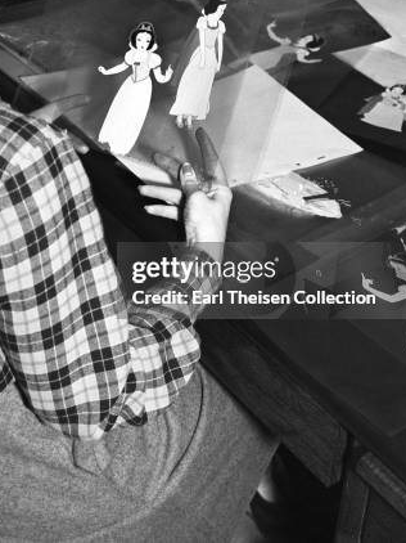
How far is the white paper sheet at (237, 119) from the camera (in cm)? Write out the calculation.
Opposite edges: (23, 79), (361, 150)
Physical span ≈ 40.6 cm
Span in pixels = √((361 - 23)² + (150 - 79)²) = 345 px
Focal length ≈ 870 px
Depth = focal length × physical span / span in pixels = 870 × 40.6 / 345 = 102.4 cm
